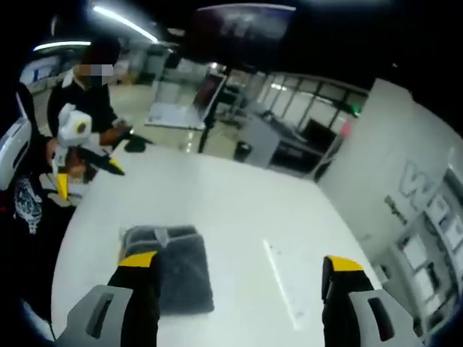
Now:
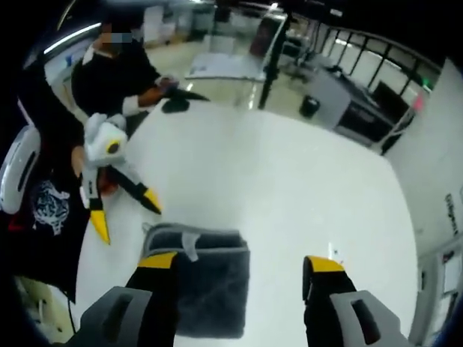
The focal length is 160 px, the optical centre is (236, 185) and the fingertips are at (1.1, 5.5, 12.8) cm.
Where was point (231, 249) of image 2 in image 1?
[191, 235]
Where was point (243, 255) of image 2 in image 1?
[200, 238]
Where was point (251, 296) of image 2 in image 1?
[211, 271]
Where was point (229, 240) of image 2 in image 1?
[188, 231]
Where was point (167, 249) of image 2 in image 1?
[144, 241]
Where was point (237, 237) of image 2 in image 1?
[194, 229]
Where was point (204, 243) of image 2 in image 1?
[171, 234]
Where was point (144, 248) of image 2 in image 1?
[124, 243]
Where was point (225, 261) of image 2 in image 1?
[187, 244]
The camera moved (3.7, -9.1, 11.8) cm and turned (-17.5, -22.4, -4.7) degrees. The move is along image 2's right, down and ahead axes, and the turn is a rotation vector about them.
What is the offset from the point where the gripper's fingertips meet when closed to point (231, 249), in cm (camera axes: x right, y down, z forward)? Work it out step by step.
Same point in image 1: (191, 235)
Lens distortion: small
Without the rotation = (191, 235) rotated by (17.5, 22.4, 4.7) degrees = (254, 182)
Shift in y = 182 - 249 = -67 px
Pixels from centre = 182 - 185 = -3 px
Depth = (focal length * move down - pixels from centre * move ahead) / shift = (160 * (-9.1) - (-3) * 11.8) / (-67) = (-1456 - (-35.4)) / (-67) = -1420.6 / (-67) = 21.2 cm
Right of the camera ~ -0.8 cm
Down from the camera ~ 9.1 cm
From the fingertips = (right, down, depth) - fingertips = (-0.8, 9.1, 21.2) - (1.1, 5.5, 12.8) = (-1.9, 3.6, 8.4) cm
Would the fingertips close on that exact spot? no
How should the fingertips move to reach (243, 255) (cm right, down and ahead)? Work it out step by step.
Same point in image 1: (200, 238)
Lens distortion: small
Without the rotation = (200, 238) rotated by (17.5, 22.4, 4.7) degrees = (262, 186)
Shift in y = 186 - 255 = -69 px
Pixels from centre = 186 - 185 = 1 px
Depth = (focal length * move down - pixels from centre * move ahead) / shift = (160 * (-9.1) - 1 * 11.8) / (-69) = (-1456 - 11.8) / (-69) = -1467.8 / (-69) = 21.3 cm
Right of the camera ~ 1.1 cm
Down from the camera ~ 10.0 cm
From the fingertips = (right, down, depth) - fingertips = (1.1, 10.0, 21.3) - (1.1, 5.5, 12.8) = (0.0, 4.5, 8.5) cm
Would the fingertips close on that exact spot? no
